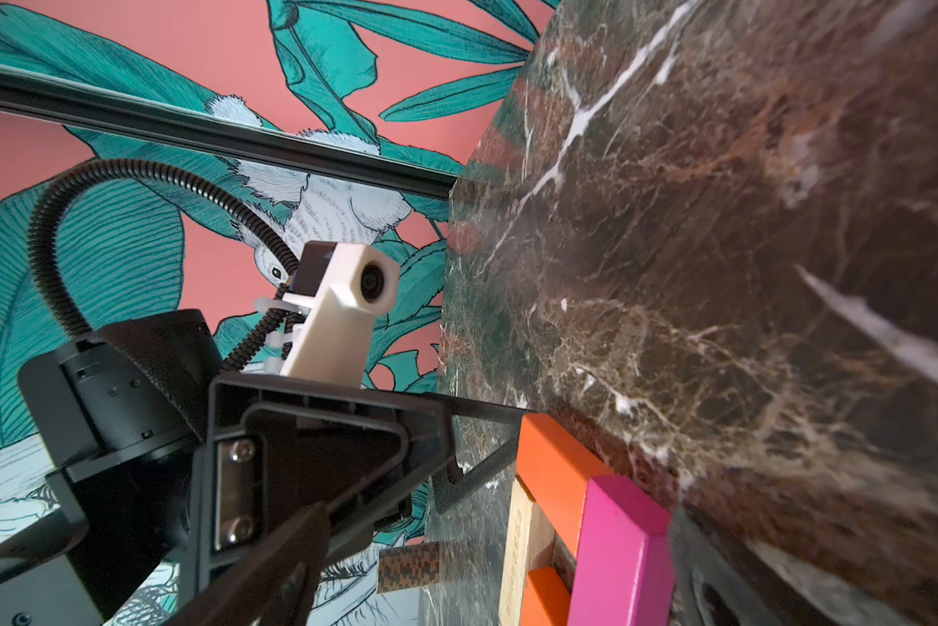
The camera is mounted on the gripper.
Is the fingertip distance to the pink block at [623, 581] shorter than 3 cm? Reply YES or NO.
NO
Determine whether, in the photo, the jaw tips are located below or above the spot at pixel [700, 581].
above
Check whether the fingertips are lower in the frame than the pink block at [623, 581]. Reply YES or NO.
NO
